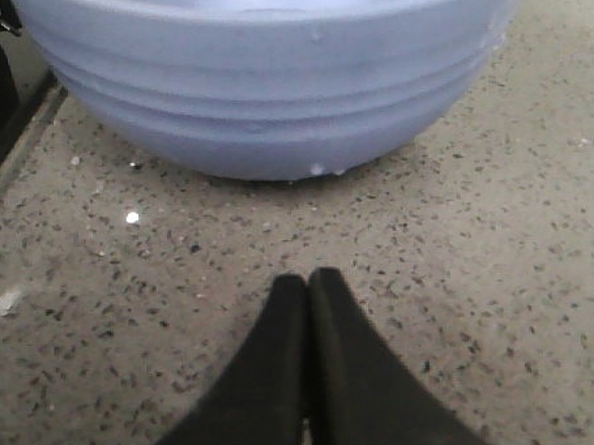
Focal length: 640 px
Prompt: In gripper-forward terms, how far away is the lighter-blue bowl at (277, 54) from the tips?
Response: Around 24 millimeters to go.

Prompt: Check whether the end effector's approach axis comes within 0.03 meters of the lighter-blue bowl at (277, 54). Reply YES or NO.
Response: NO

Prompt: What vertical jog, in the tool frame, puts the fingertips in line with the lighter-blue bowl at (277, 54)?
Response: It's 44 millimeters up.

